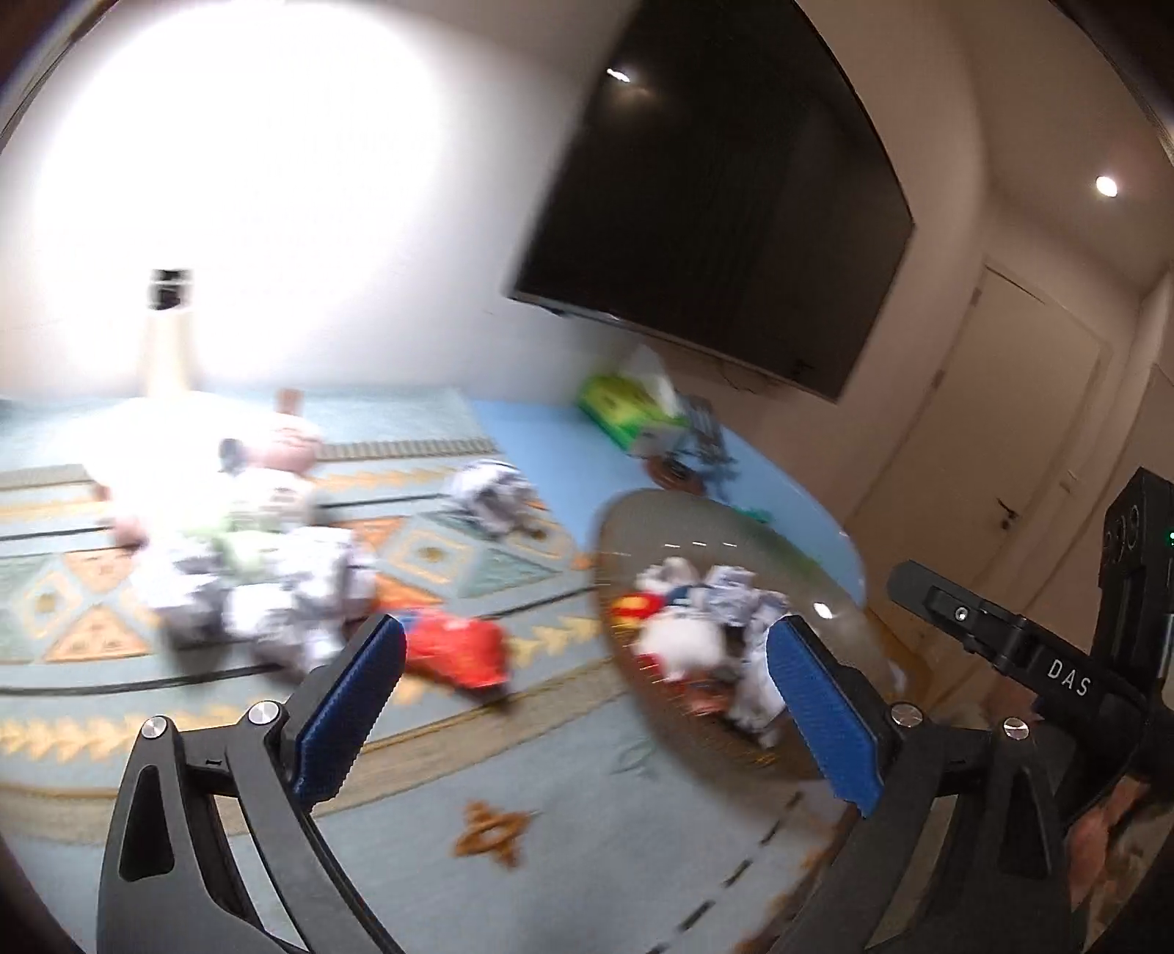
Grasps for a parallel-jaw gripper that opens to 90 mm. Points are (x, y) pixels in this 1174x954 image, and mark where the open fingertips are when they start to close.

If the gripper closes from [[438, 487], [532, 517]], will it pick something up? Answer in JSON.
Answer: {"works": true}

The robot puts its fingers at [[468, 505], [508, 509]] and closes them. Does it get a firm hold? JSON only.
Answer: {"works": false, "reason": "too_narrow"}

